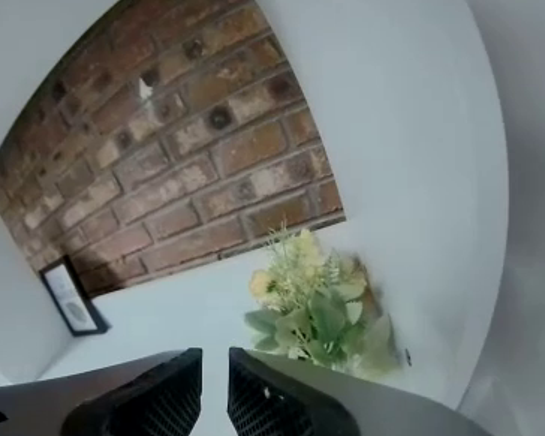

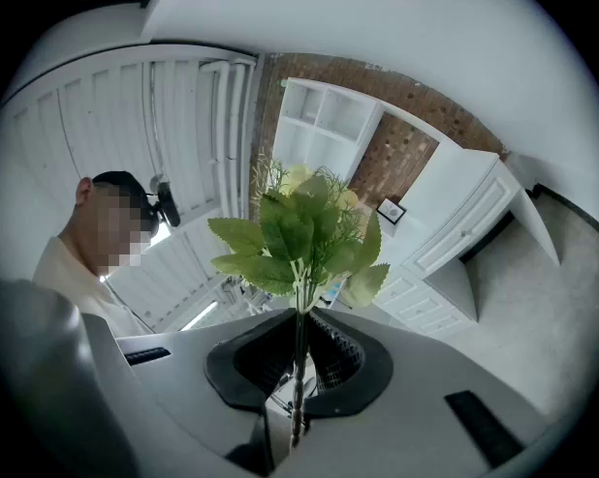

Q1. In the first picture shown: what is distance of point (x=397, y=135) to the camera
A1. 0.107 meters

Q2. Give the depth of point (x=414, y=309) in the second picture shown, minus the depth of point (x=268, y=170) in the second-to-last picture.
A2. 0.342 meters

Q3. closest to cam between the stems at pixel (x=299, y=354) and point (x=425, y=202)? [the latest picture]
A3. The stems at pixel (x=299, y=354)

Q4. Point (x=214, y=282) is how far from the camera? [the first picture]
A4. 0.339 meters

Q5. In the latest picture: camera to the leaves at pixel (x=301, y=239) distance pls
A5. 0.103 meters

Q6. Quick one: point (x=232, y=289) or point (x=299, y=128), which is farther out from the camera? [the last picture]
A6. Point (x=232, y=289)

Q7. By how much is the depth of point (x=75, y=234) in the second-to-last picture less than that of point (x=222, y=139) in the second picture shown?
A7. 0.788 meters

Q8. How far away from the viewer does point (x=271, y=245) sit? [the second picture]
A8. 0.103 meters

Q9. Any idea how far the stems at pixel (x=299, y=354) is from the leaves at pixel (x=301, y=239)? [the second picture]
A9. 0.087 meters

